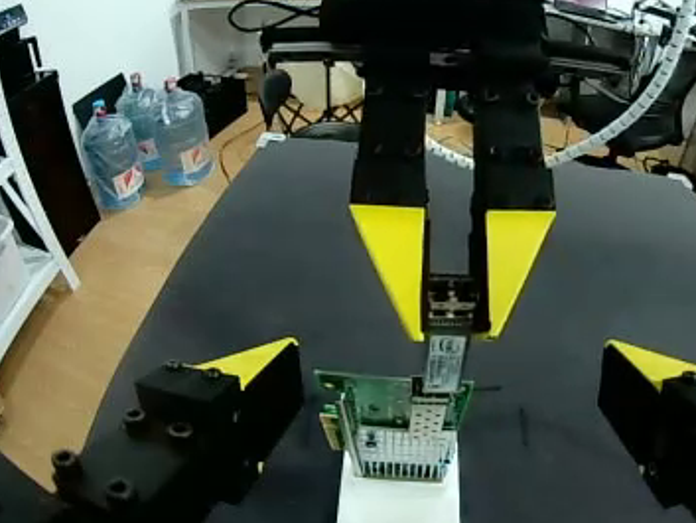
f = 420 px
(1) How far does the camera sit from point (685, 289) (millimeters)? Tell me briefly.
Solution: Looking through the camera, point (685, 289) is about 352 mm away.
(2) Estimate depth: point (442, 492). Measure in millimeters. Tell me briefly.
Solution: The range from the camera to point (442, 492) is 248 mm.
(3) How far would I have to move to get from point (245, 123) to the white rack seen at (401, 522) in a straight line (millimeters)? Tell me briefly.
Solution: Point (245, 123) and the white rack seen at (401, 522) sit about 2462 mm from each other.
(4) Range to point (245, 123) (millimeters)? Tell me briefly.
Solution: Point (245, 123) sits 2390 mm from the camera.
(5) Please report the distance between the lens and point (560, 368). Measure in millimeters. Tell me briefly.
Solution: From the viewpoint of this photo, point (560, 368) is 316 mm away.
